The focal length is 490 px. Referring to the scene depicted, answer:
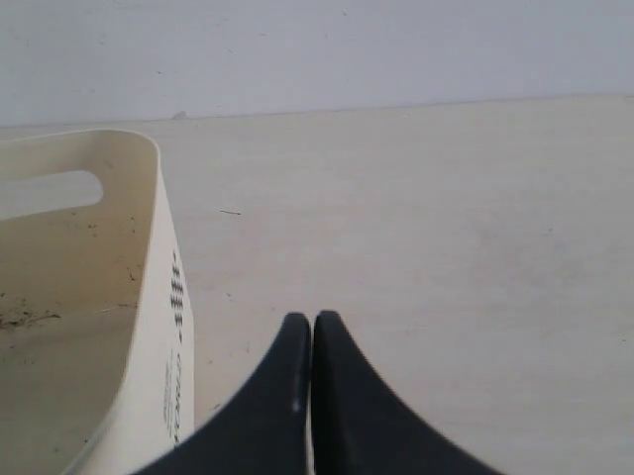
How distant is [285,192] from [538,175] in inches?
9.98

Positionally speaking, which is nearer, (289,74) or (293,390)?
(293,390)

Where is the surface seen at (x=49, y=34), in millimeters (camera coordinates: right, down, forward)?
(-333, -228, 616)

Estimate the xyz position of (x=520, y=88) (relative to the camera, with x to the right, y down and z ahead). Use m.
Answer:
(0.265, -0.165, 0.636)

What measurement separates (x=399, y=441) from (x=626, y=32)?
0.684m

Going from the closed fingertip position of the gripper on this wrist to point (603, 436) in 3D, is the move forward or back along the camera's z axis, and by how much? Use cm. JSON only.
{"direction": "forward", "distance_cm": 15.2}

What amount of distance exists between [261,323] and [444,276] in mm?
147

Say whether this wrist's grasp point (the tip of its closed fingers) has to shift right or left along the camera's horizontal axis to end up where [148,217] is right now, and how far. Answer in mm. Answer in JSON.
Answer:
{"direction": "left", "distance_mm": 114}

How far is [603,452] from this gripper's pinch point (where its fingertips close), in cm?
23.3

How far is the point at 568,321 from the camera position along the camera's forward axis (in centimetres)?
34.0

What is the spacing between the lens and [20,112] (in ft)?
2.236

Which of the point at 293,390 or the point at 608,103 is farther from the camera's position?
the point at 608,103

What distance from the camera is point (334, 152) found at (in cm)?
56.5

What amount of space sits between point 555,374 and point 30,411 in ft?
1.081

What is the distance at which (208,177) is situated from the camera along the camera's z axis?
0.540 m

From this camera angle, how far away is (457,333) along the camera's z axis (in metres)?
0.337

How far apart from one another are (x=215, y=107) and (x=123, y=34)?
14.0 cm

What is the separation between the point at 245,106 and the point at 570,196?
0.412 meters

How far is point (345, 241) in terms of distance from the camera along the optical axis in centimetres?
42.9

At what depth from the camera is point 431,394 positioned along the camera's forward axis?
11.86 inches

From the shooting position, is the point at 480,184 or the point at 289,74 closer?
the point at 480,184

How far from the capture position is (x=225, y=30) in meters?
0.605

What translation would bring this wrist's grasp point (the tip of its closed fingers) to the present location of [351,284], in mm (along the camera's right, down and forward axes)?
(29, 22, 265)

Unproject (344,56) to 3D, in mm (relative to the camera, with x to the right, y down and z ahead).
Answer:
(37, -202, 619)

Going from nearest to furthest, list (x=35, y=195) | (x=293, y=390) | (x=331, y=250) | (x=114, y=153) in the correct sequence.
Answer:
(x=293, y=390), (x=114, y=153), (x=331, y=250), (x=35, y=195)

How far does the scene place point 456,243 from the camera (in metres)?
0.415

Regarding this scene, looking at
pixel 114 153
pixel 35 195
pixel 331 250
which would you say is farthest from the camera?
pixel 35 195
